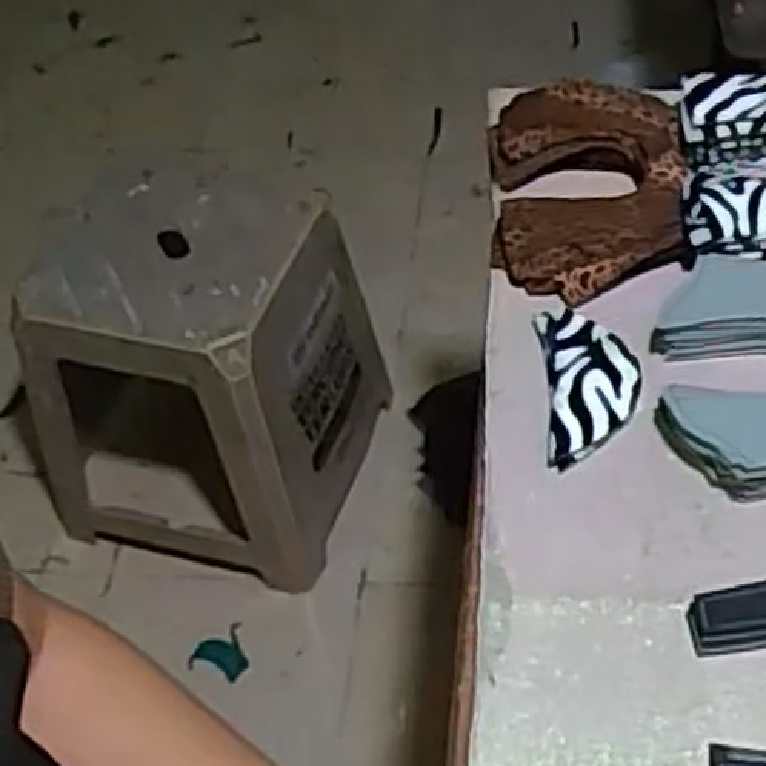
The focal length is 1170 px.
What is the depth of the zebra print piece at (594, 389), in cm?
71.6
